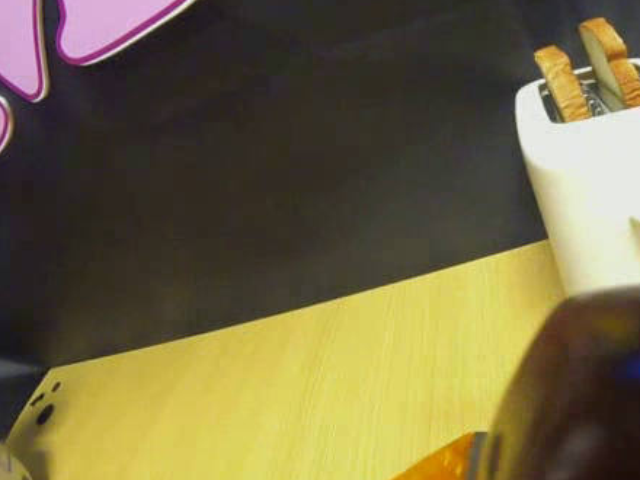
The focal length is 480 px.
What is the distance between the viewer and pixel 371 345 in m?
0.410

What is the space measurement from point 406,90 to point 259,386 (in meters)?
0.328

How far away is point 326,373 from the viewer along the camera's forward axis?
40.7 cm

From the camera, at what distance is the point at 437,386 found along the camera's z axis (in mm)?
328

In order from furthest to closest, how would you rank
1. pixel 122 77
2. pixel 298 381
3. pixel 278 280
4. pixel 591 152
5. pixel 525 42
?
pixel 278 280
pixel 298 381
pixel 122 77
pixel 525 42
pixel 591 152

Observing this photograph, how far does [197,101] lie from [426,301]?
11.40 inches

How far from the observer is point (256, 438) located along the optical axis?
0.371 metres

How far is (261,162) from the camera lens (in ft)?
1.298

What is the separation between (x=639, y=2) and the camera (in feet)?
0.814

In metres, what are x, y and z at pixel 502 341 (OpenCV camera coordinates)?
(0.138, 0.091, 0.335)

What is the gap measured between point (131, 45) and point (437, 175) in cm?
29.1

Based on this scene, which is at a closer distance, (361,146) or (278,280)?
(361,146)

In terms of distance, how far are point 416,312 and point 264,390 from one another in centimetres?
17.1

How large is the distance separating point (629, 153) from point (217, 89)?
299 mm

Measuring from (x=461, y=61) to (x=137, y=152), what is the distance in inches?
11.35

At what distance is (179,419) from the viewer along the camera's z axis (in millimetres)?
451

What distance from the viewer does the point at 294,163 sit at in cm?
39.3

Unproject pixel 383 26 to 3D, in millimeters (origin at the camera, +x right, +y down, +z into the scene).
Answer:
(33, -172, 304)

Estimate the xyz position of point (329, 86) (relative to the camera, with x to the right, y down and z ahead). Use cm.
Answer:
(0.1, -13.0, 34.1)

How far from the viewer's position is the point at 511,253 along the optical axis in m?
0.432

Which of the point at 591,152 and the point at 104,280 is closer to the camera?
the point at 591,152

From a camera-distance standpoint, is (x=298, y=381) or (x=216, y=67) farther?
(x=298, y=381)

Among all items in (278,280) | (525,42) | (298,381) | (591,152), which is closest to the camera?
(591,152)
